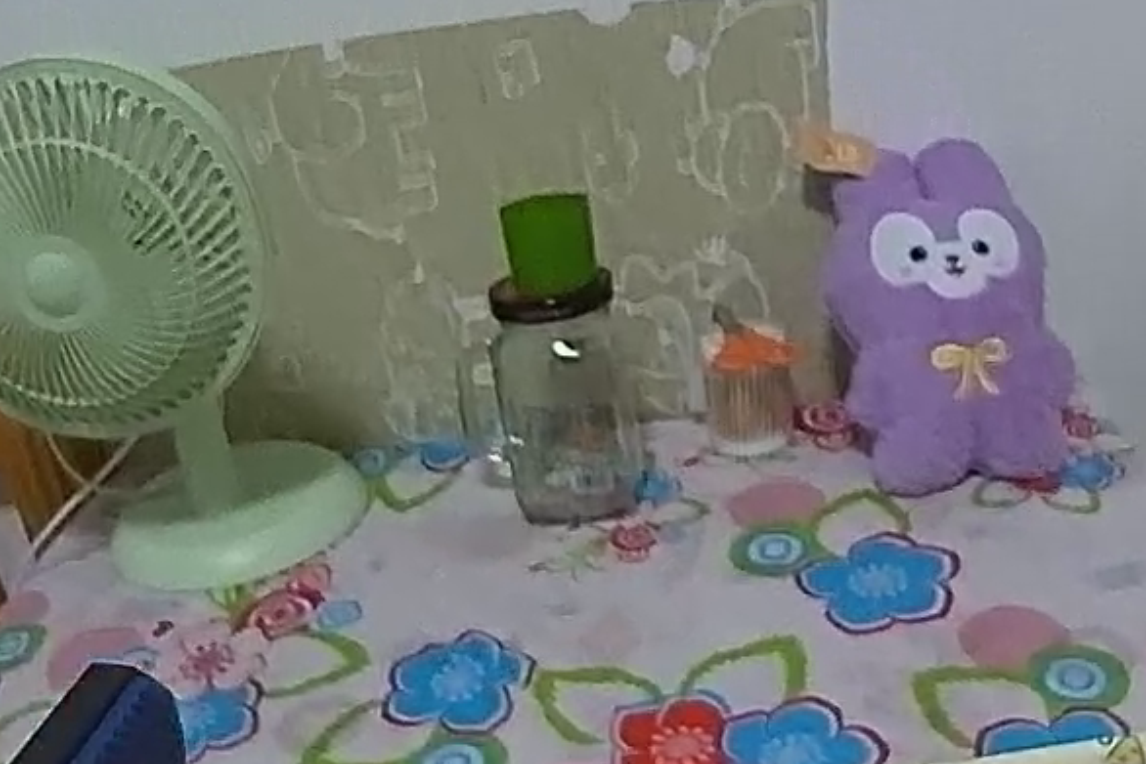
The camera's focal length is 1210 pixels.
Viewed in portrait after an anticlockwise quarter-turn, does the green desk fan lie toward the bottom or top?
bottom

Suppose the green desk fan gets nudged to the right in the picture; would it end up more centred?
yes

